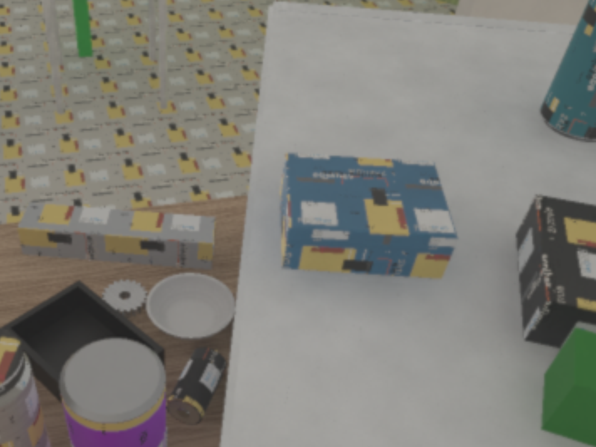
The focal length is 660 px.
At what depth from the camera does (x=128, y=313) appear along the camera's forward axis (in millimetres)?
617

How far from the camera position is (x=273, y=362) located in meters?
0.30

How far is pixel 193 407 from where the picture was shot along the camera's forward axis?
0.52 metres

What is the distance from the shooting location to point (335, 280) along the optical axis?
1.135 ft

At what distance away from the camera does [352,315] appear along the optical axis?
1.077 feet

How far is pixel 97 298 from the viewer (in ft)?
1.95

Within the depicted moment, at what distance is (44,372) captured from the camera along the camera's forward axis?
1.730ft
